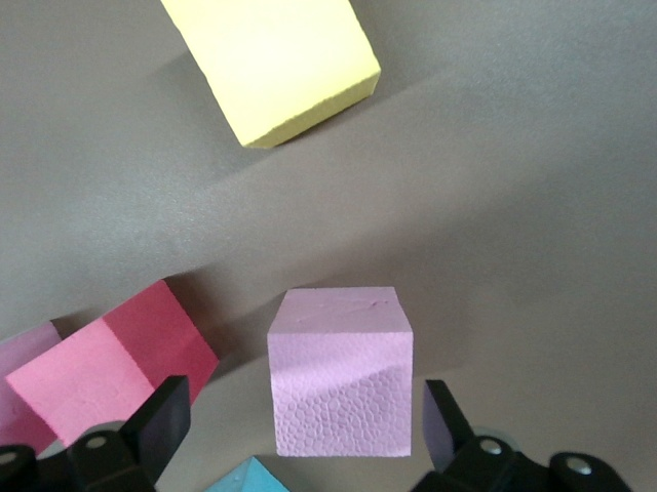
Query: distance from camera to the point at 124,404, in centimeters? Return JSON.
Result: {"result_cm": 18.2}
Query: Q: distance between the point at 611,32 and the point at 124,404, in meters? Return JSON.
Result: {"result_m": 0.289}
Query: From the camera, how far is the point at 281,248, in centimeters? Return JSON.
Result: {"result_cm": 22.2}
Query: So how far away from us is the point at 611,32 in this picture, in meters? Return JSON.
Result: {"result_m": 0.189}
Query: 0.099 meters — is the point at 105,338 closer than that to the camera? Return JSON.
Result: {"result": false}
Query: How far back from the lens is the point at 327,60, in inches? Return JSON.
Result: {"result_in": 5.7}
